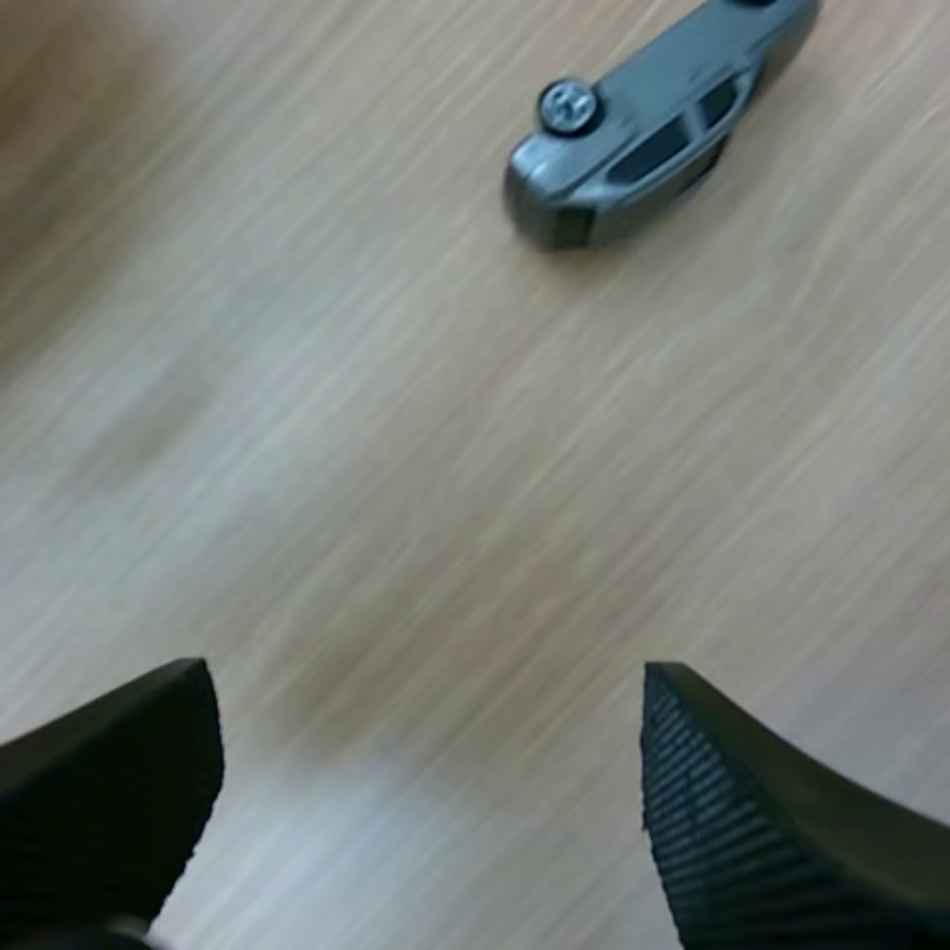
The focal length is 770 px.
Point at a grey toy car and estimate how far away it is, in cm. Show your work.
Location: (660, 123)
Opposite edges: (628, 58), (707, 172)
Span in pixels = sqrt((707 - 628)^2 + (172 - 58)^2) = 139 px
Real span: about 2.5 cm
Depth = focal length * real span / span in pixels = 770 * 2.5 / 139 = 13.8 cm
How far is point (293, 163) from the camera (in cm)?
15.0
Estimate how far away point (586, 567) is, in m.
0.146
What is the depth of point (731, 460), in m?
0.148
